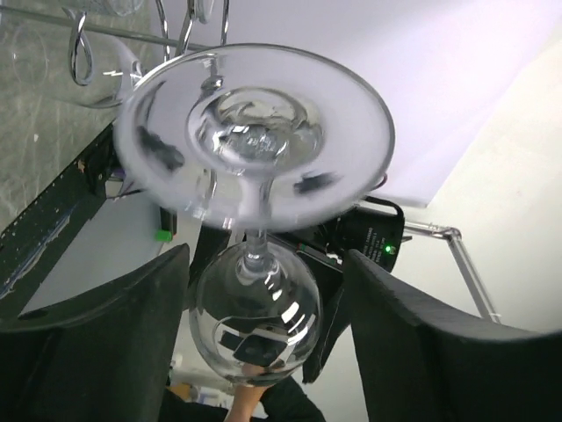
Q: what is distance of pixel (x=97, y=166) to the camera
Options: 2.456 m | 0.584 m | 1.198 m
A: 0.584 m
Q: How long would a straight line from pixel (x=75, y=367) to pixel (x=31, y=196) be?
Options: 0.229 m | 0.469 m | 0.055 m | 0.112 m
A: 0.469 m
Q: What's the camera's distance to pixel (x=31, y=196)?
Options: 0.062 m | 0.228 m | 0.119 m | 0.439 m
A: 0.439 m
